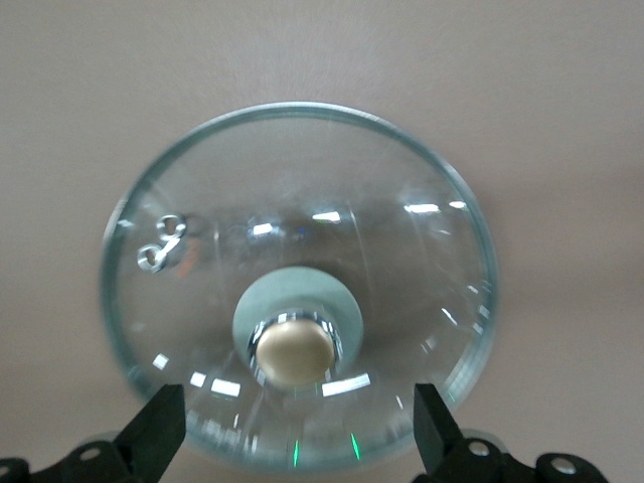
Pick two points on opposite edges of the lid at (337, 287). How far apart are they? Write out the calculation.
Physical span ≈ 24.0 cm
Edges: (100, 287), (497, 287)
Span in pixels = 497 - 100 = 397 px
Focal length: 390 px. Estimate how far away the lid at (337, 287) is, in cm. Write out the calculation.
Distance from the camera = focal length * physical span / span in pixels = 390 * 24.0 / 397 = 23.6 cm
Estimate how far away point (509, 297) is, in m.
0.241
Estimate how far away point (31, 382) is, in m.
0.245
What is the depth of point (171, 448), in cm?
13.7
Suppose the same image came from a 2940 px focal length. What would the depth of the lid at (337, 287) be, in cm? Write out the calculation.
Distance from the camera = focal length * physical span / span in pixels = 2940 * 24.0 / 397 = 177.7 cm
